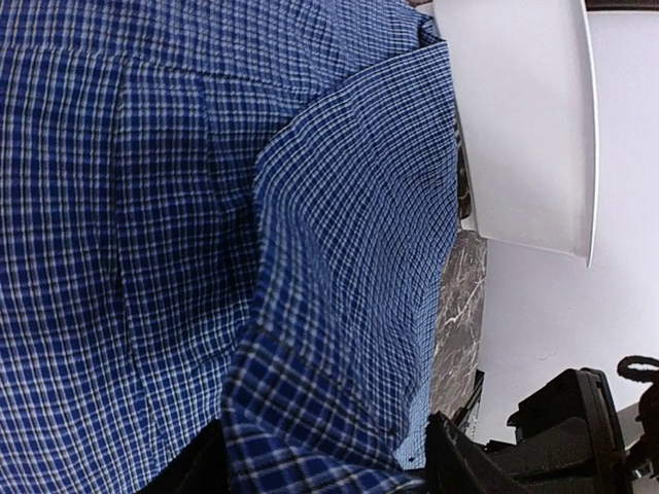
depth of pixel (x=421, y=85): 27 cm.
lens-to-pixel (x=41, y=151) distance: 9 cm.
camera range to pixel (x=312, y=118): 19 cm.
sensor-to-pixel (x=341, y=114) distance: 20 cm.
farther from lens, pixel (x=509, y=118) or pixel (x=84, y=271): Pixel (x=509, y=118).
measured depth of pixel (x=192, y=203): 14 cm.
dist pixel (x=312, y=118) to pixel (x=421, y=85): 14 cm.
